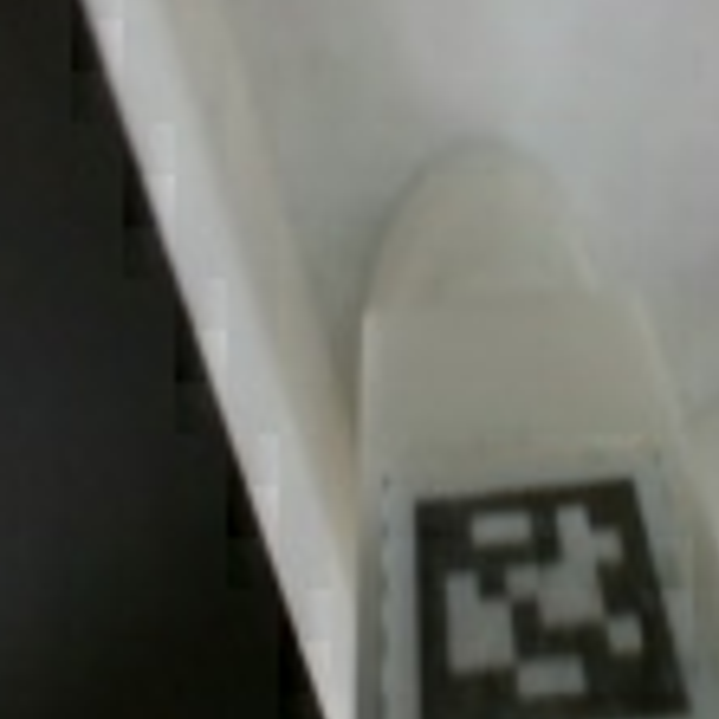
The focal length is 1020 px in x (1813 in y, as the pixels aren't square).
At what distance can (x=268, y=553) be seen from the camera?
0.151 metres

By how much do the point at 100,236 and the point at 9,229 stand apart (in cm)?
1.1

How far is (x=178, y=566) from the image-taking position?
152 mm

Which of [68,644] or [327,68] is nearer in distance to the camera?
[327,68]

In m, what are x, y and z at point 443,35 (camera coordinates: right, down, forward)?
(0.011, -0.024, 0.133)

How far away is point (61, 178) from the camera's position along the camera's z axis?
0.455 ft

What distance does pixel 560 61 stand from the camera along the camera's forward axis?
13.3 centimetres

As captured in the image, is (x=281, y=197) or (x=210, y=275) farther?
(x=281, y=197)

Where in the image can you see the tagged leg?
(553, 579)

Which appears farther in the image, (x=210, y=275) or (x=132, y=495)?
(x=132, y=495)

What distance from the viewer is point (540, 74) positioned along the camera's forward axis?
5.26 inches

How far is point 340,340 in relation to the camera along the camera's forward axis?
14.3 centimetres

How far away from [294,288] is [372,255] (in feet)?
0.039

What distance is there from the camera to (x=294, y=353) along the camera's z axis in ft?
0.415

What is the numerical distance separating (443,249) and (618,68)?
3.0 centimetres

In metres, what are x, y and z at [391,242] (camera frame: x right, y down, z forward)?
(0.004, -0.009, 0.136)

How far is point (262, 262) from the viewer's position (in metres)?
0.123

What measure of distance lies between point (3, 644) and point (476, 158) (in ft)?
0.257
